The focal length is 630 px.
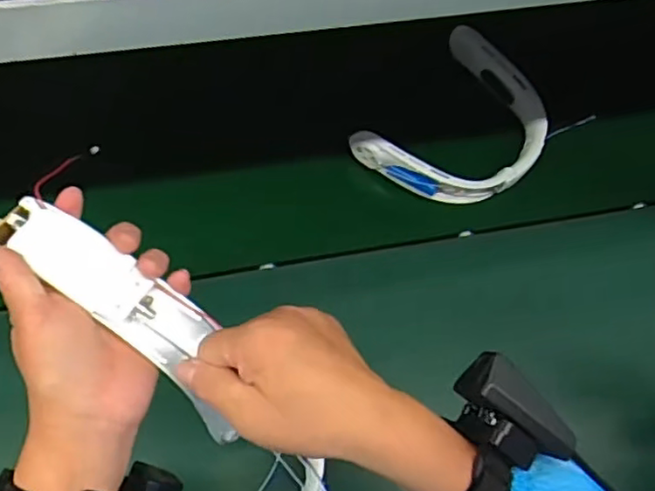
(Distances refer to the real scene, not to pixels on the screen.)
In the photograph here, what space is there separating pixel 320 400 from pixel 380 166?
0.527m

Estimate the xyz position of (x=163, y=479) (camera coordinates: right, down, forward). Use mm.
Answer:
(-107, 153, 415)

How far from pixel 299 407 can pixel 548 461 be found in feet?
0.528

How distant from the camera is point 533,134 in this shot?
841mm

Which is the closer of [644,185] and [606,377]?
[606,377]

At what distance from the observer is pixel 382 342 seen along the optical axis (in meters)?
0.833

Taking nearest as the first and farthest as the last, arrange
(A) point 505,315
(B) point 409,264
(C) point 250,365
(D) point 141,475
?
(C) point 250,365
(D) point 141,475
(B) point 409,264
(A) point 505,315

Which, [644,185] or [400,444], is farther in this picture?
[644,185]

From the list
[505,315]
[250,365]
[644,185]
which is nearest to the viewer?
[250,365]

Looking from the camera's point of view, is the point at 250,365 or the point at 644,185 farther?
the point at 644,185

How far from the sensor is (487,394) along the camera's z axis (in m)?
0.358

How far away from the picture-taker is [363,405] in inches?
13.22

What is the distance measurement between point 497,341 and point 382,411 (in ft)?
2.029

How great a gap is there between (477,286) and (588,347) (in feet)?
0.637

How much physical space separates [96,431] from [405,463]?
0.172 metres

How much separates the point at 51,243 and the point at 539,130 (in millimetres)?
648

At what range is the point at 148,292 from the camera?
1.289 feet

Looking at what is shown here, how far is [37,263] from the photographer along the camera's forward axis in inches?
14.96

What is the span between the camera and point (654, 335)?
0.873 m

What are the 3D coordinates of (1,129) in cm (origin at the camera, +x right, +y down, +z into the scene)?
(-41.2, -14.6, 79.9)

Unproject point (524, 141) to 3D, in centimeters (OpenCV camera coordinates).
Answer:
(26.6, -14.1, 85.4)

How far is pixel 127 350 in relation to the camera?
1.252ft

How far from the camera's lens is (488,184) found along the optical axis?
0.809 m
